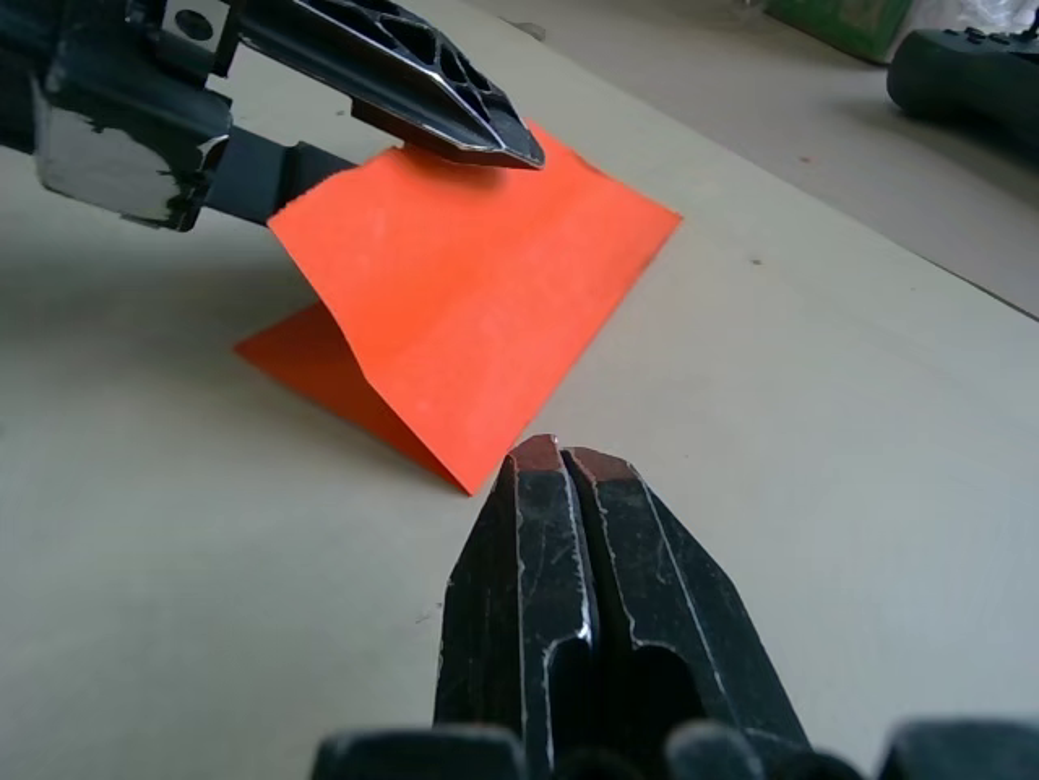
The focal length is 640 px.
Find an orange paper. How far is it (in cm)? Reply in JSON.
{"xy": [463, 280], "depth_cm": 15.8}
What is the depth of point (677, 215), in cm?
22.2
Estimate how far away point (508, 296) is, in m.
0.17
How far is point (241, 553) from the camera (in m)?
0.12
